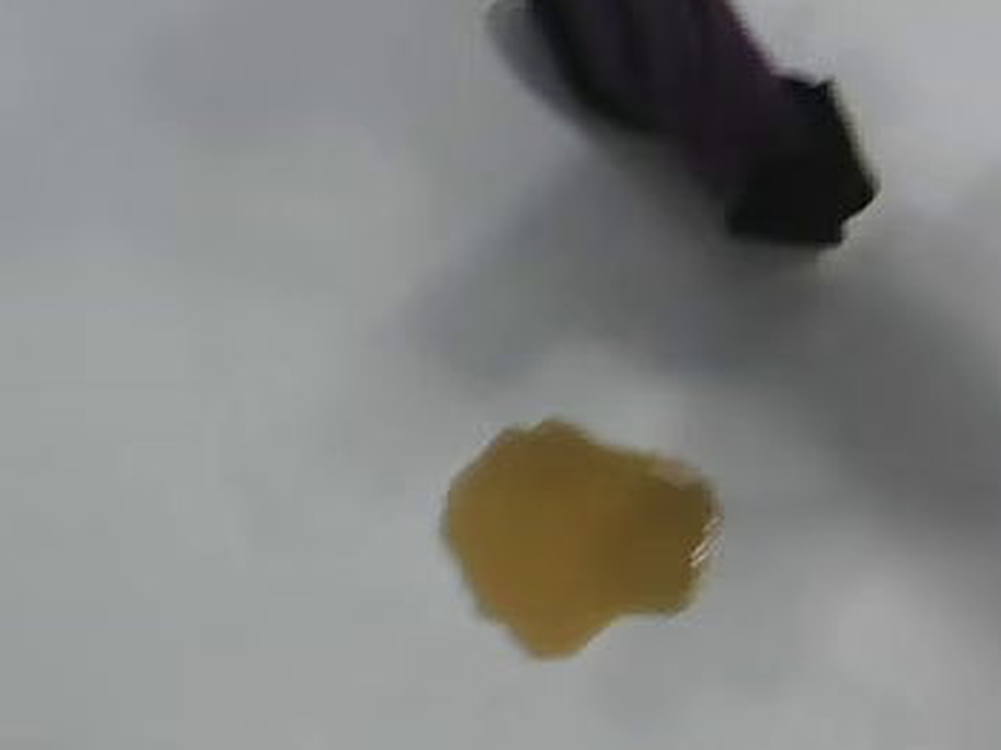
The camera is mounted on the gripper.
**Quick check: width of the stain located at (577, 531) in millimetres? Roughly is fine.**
It's about 74 mm across.

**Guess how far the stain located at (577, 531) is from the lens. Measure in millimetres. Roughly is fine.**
Somewhere near 412 mm.

